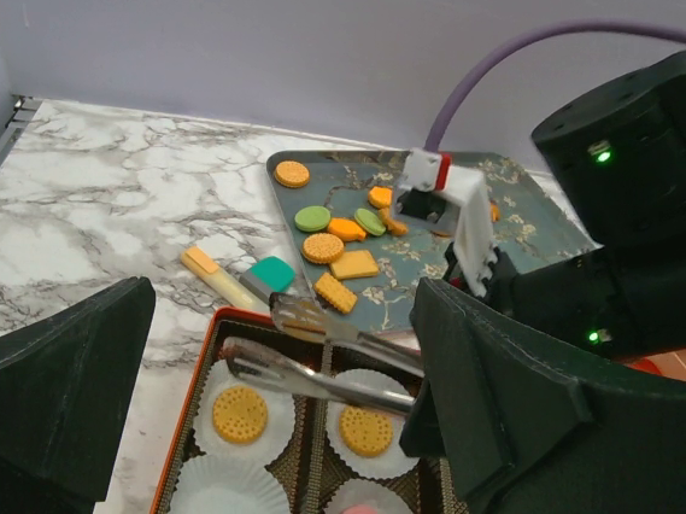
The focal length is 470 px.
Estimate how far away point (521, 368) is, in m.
0.080
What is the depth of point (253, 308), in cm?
48.3
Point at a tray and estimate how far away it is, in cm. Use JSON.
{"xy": [534, 231], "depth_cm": 69.4}
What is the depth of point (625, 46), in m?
0.686
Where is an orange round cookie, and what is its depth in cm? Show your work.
Location: (322, 247)
Edges: (303, 248), (344, 248)
Size in pixels = 344 − 303 = 41 px
Actual size ≈ 4.8 cm
Distance from the camera = focal length × actual size / size in pixels = 470 × 4.8 / 41 = 55.0 cm
